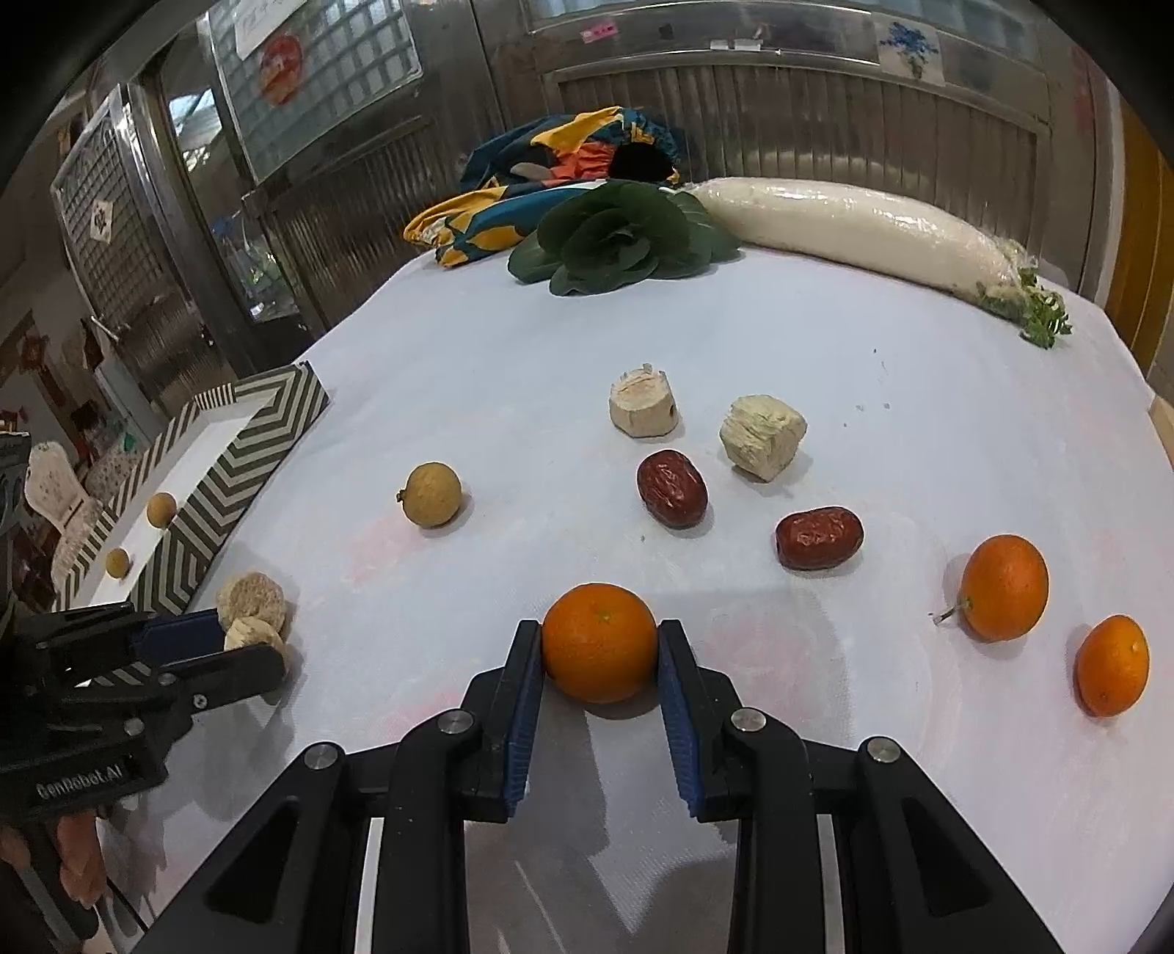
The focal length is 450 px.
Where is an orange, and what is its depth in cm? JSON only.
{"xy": [599, 642], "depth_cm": 10.6}
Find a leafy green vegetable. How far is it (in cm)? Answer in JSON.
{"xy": [615, 238], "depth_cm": 29.6}
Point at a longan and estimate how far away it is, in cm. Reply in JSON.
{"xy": [431, 494], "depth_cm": 16.3}
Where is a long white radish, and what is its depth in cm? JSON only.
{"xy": [859, 227], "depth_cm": 24.1}
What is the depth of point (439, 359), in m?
0.27
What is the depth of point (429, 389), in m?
0.25
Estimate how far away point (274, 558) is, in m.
0.18
